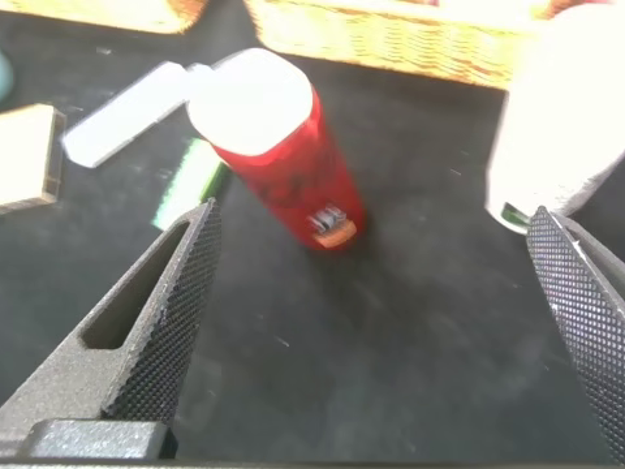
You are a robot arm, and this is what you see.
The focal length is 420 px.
[request] If you stretched a string from the red can at x=287, y=160 straight to the white bottle at x=587, y=73, how long would it be?
A. 24.8 centimetres B. 44.4 centimetres C. 13.9 centimetres
[reply] C
[request] Let's figure out how wide the red can is.
A. 4.8 centimetres B. 3.1 centimetres
[reply] A
